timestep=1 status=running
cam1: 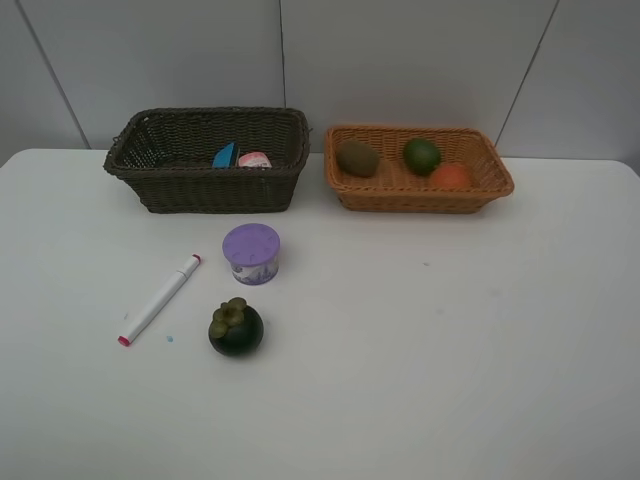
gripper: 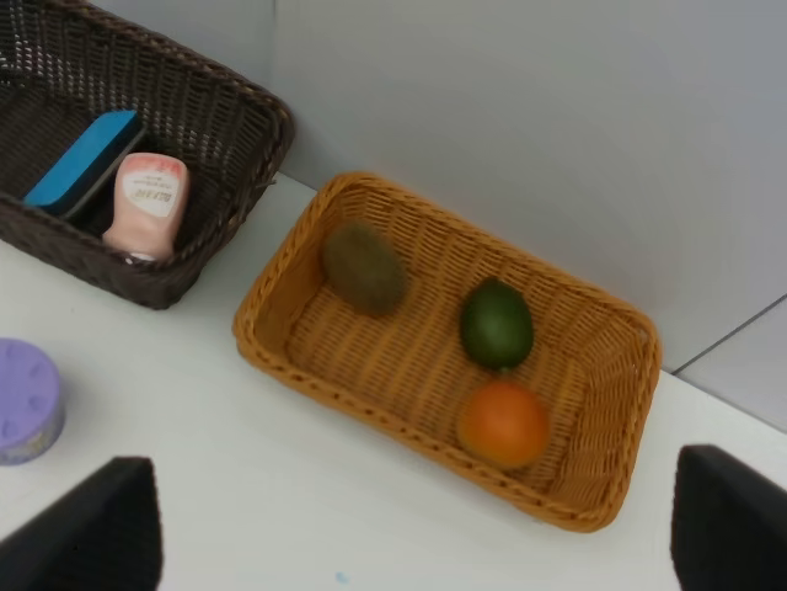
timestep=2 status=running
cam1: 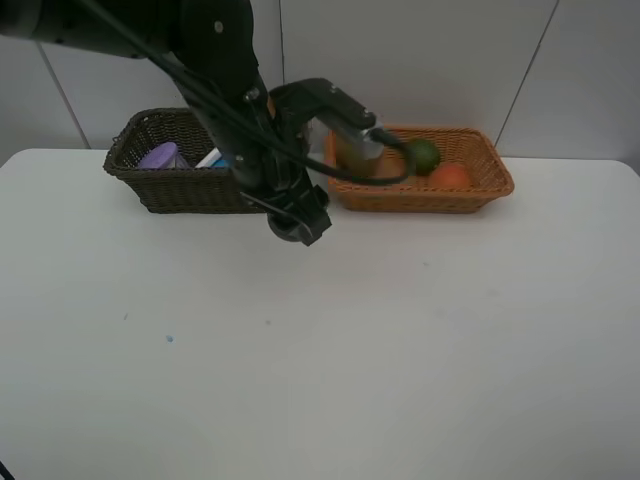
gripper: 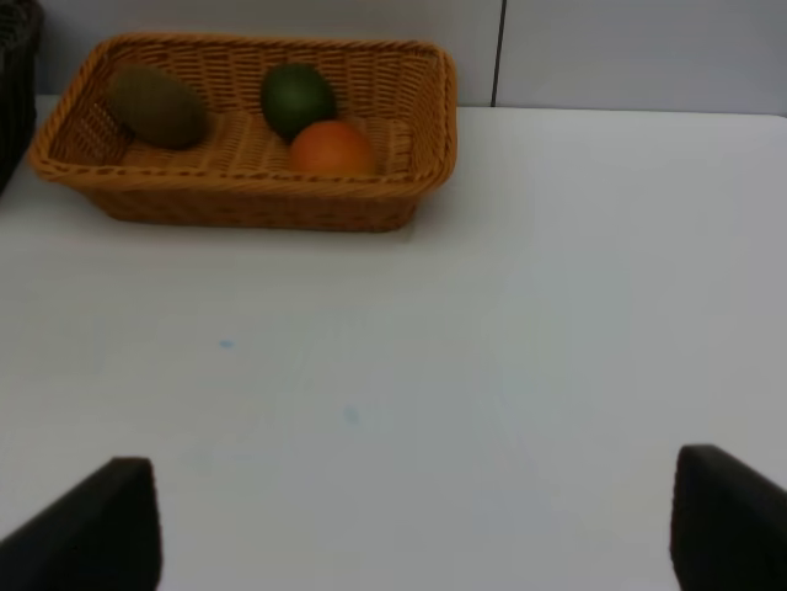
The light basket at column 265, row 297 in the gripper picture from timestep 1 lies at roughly 0.532 m from the camera.
